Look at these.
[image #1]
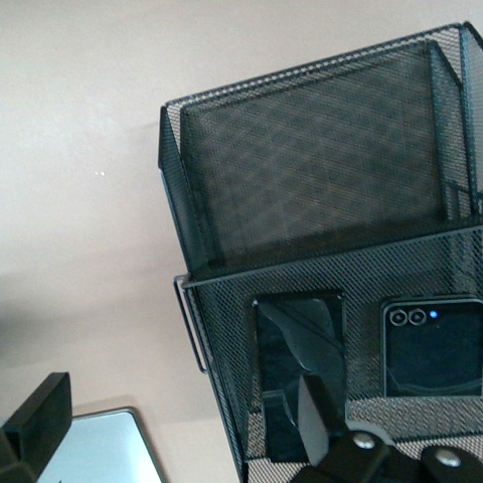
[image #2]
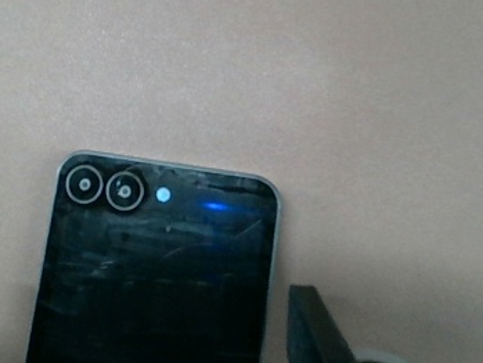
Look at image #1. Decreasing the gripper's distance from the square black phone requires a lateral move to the right.
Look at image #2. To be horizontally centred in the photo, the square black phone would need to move right.
